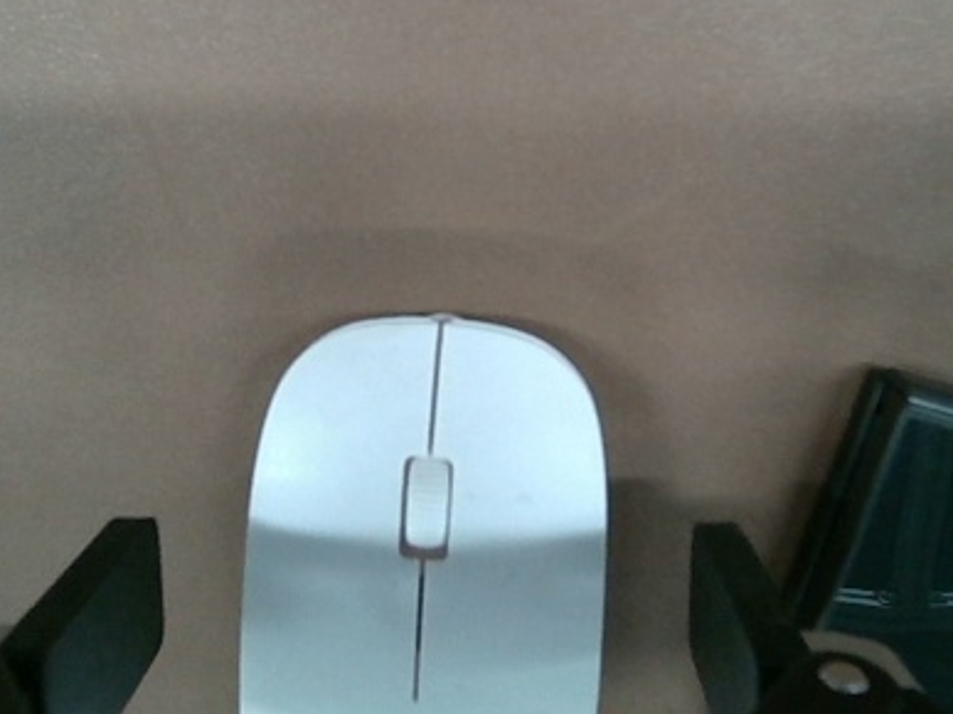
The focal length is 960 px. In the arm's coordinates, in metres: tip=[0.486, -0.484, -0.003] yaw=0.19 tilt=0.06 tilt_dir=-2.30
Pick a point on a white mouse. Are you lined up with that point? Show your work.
White mouse: at (422, 572)
Spot straight below the gripper: (425, 583)
Offset right in the image: about 0.001 m
Offset up in the image: about 0.012 m
Image right, in the arm's axes = (cos(yaw), sin(yaw)) = (cos(0.19), sin(0.19)) = (0.982, 0.189)
Image up, in the arm's axes = (-sin(yaw), cos(yaw)) = (-0.189, 0.982)
Move = offset right * image right + offset up * image up = 0.001 * (0.982, 0.189) + 0.012 * (-0.189, 0.982) = (-0.001, 0.012) m
New position = tip + move = (0.486, -0.484) + (-0.001, 0.012) = (0.485, -0.472) m
Length of the move = sqrt((-0.001)^2 + 0.012^2) = 0.012 m
Lined up (within 0.02 m)? 0.012 < 0.02, so yes
